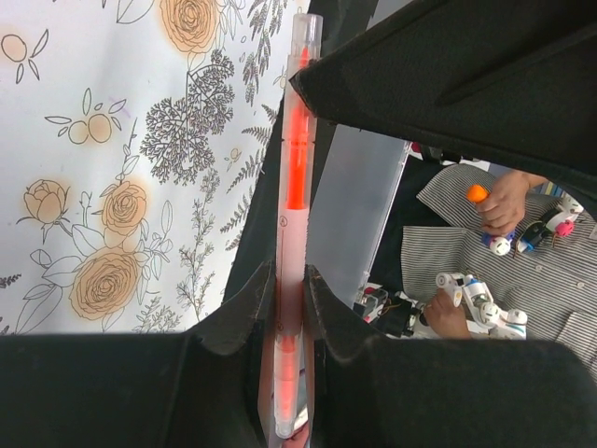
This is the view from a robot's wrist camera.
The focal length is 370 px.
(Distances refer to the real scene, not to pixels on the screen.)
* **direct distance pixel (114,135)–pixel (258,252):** 179 mm
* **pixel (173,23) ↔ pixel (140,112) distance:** 47 mm
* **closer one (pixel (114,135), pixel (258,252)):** pixel (114,135)
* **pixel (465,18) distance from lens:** 83 mm
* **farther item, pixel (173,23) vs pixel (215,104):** pixel (215,104)
